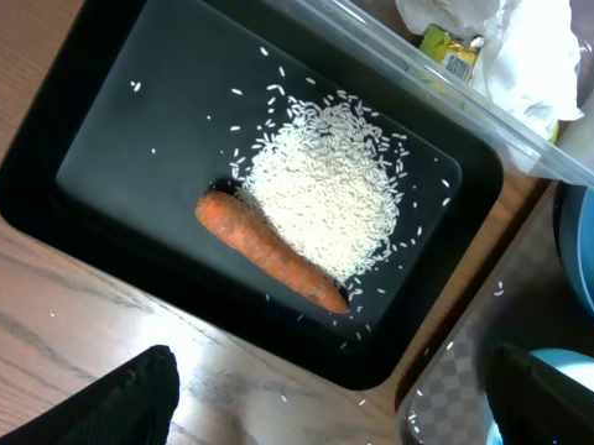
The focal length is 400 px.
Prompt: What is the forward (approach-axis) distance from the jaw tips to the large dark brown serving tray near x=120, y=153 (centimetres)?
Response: 19.0

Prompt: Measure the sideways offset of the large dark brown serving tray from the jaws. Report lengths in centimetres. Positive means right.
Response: -13.9

